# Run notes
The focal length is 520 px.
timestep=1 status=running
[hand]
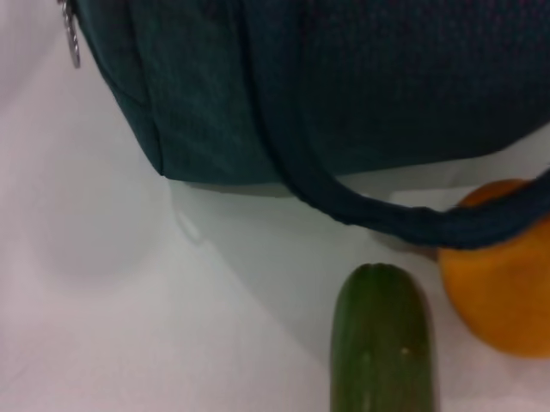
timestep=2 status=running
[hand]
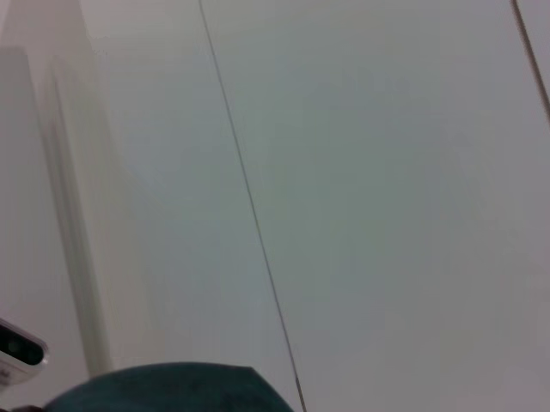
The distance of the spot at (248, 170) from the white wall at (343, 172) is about 16.1 centimetres.
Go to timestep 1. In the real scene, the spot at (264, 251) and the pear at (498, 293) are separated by 10.6 centimetres, point to point.
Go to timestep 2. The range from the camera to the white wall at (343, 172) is 51.9 centimetres.
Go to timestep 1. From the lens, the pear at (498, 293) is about 21.0 centimetres away.
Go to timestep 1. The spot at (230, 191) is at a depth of 26.0 centimetres.
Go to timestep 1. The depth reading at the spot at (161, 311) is 25.0 centimetres.
